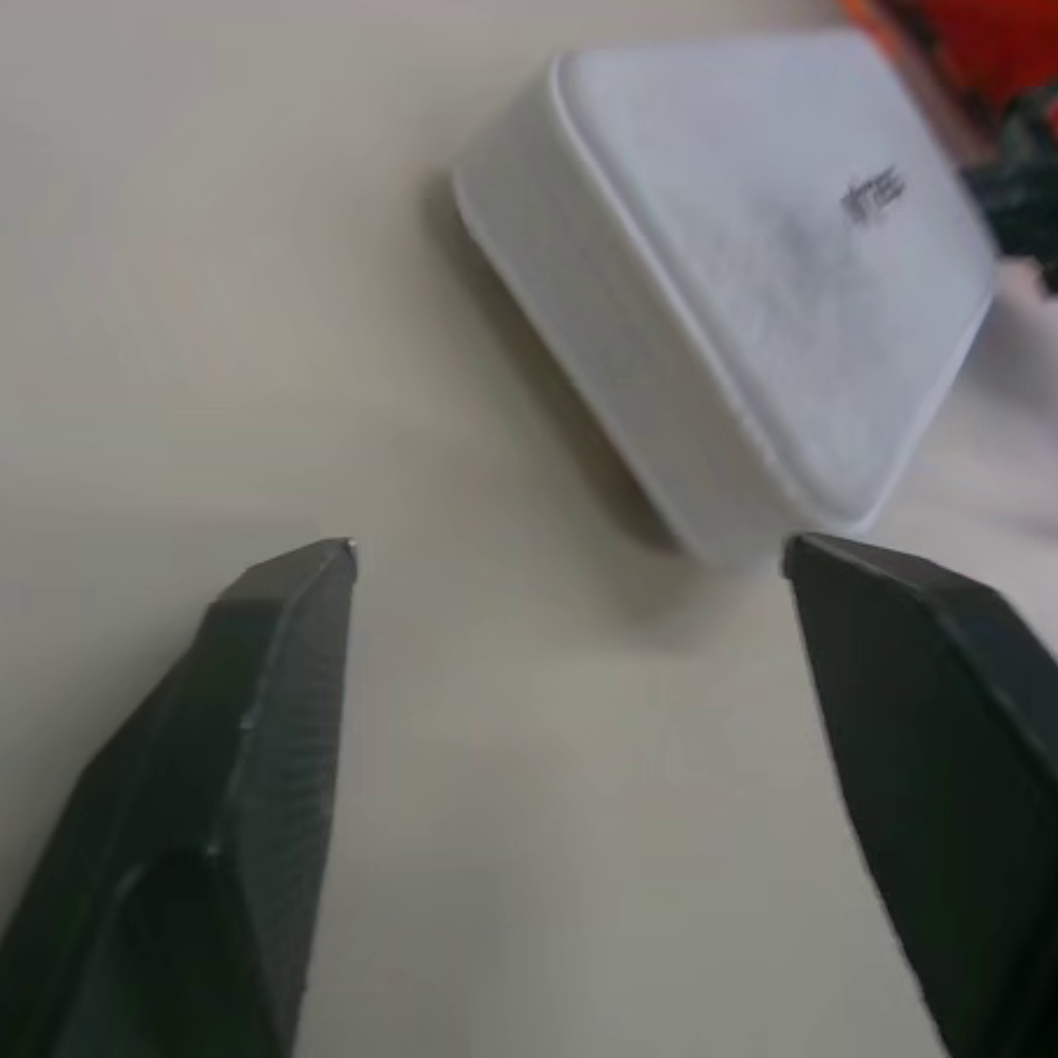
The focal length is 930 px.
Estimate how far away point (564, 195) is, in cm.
12.7
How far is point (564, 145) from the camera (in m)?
0.126
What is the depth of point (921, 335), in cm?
17.7
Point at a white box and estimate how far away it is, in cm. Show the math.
Location: (736, 234)
Endpoints: (612, 50), (901, 475)
Size in pixels = √((901 − 612)² + (475 − 50)²) = 514 px
Actual size ≈ 8.0 cm
Distance = focal length × actual size / size in pixels = 930 × 8.0 / 514 = 14.5 cm
